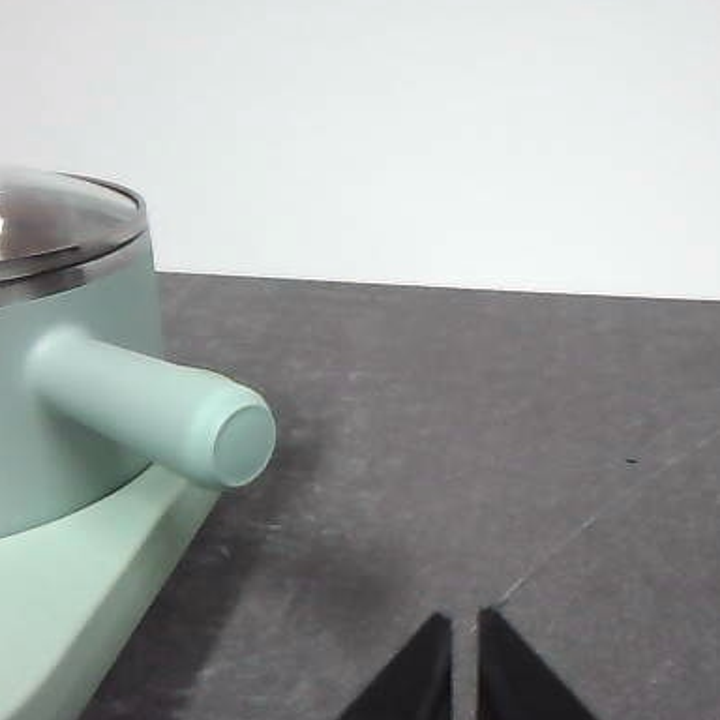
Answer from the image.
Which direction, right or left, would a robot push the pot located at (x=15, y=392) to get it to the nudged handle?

right

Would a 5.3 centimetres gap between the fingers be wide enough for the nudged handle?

yes

